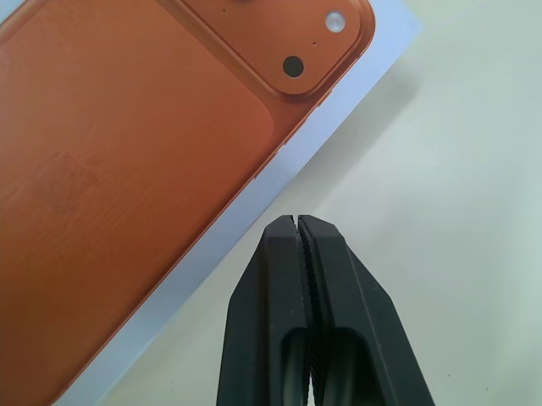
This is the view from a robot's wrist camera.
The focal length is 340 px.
Along the camera's viewing axis, pixel (124, 250) is 10.0cm out.
The distance of pixel (105, 261) from pixel (417, 188) is about 12.3cm.
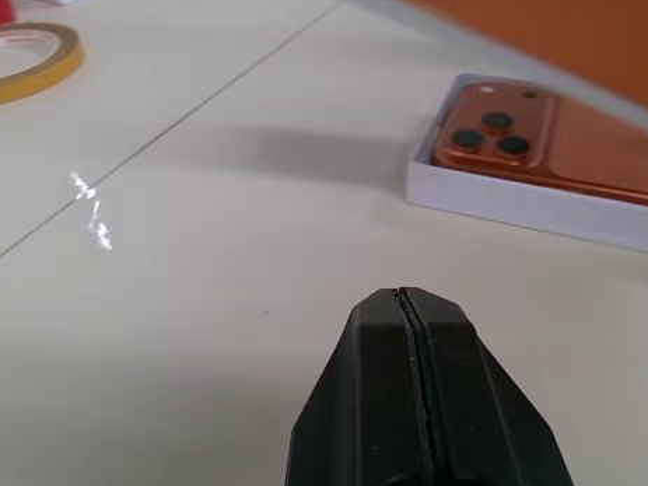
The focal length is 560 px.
Along the camera's viewing axis, pixel (454, 335) is 7.4cm out.
The distance of pixel (454, 335) from pixel (403, 432) is about 1.9cm.
